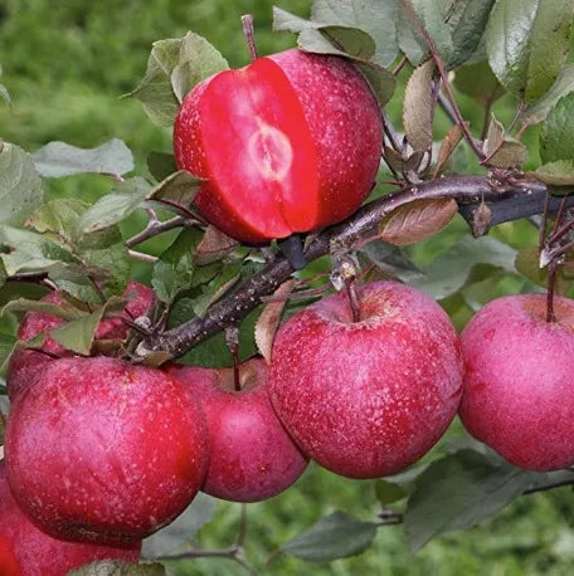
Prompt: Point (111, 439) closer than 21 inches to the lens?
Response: no

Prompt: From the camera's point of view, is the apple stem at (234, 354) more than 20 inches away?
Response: yes

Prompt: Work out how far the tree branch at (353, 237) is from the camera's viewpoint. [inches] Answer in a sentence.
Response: The tree branch at (353, 237) sits 28.7 inches from the camera.

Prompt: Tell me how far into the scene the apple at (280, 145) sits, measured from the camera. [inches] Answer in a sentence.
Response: The picture puts the apple at (280, 145) at a depth of 27.5 inches.

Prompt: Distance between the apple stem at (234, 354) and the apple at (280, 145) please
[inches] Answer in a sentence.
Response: A straight line from the apple stem at (234, 354) to the apple at (280, 145) would be 3.7 inches long.

